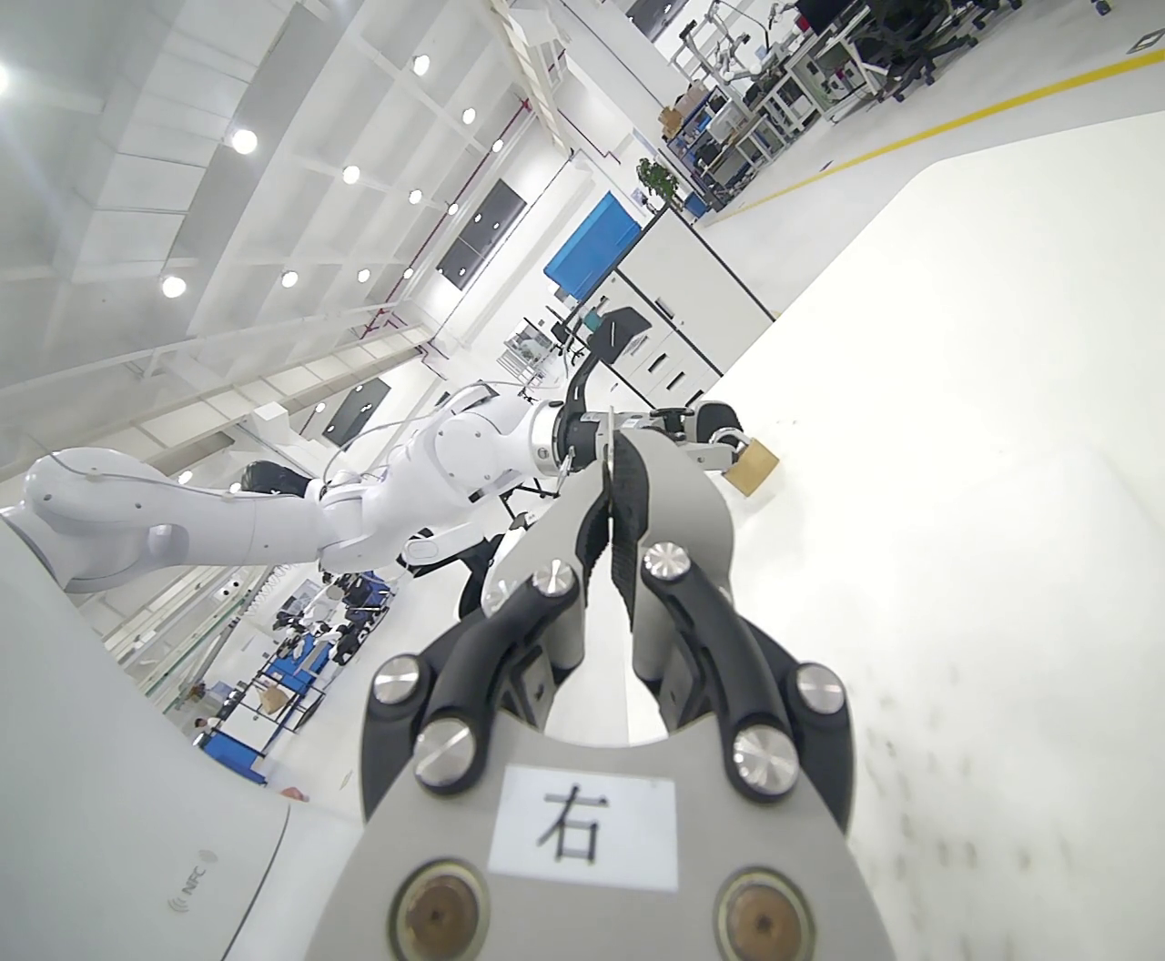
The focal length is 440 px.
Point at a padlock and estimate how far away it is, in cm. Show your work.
Location: (753, 468)
Endpoints: (735, 488), (767, 448)
Size in the image = √((767 − 735)² + (488 − 448)²) = 51 px
Real size ≈ 4.5 cm
Distance = focal length × real size ÷ size in the image = 440 × 4.5 ÷ 51 = 38.8 cm
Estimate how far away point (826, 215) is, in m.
2.895
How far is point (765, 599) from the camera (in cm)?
30.1
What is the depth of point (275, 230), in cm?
390.4
